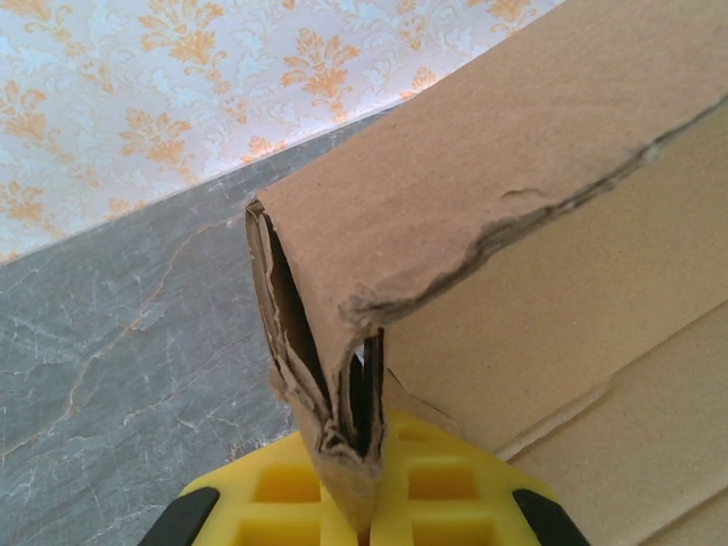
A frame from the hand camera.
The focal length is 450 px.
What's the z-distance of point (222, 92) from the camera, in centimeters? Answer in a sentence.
Seen from the camera, point (222, 92) lies at a depth of 33.1 centimeters.

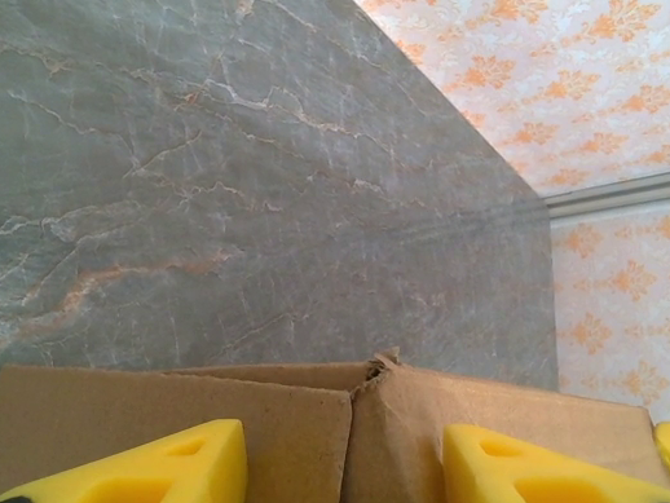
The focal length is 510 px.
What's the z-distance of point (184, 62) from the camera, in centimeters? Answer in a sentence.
Seen from the camera, point (184, 62) lies at a depth of 26.7 centimeters.

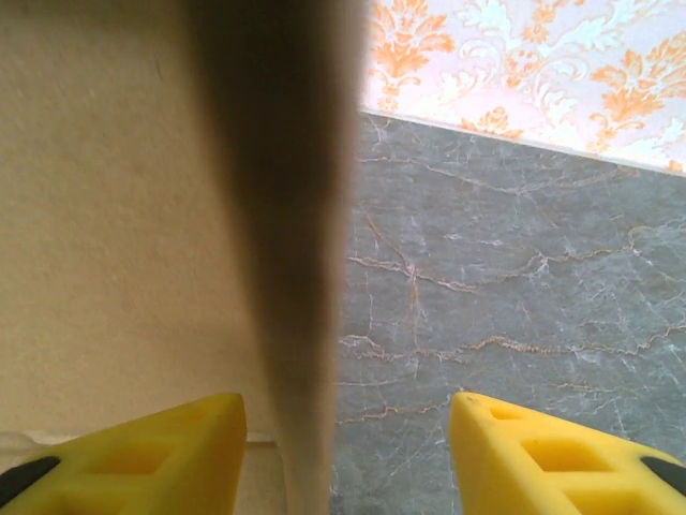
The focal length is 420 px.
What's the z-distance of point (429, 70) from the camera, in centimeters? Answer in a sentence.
Seen from the camera, point (429, 70) lies at a depth of 25.8 centimeters.

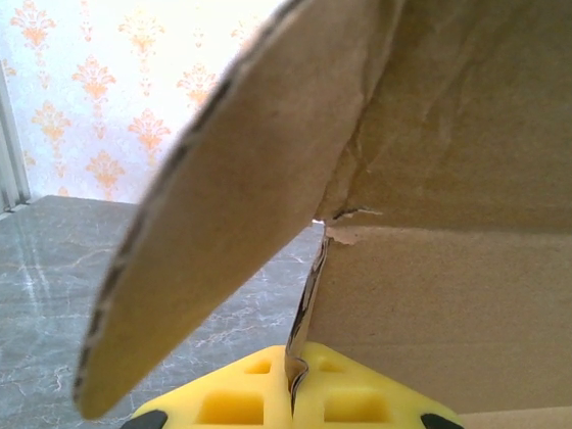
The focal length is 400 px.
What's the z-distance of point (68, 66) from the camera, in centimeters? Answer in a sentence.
Seen from the camera, point (68, 66) lies at a depth of 52.6 centimeters.

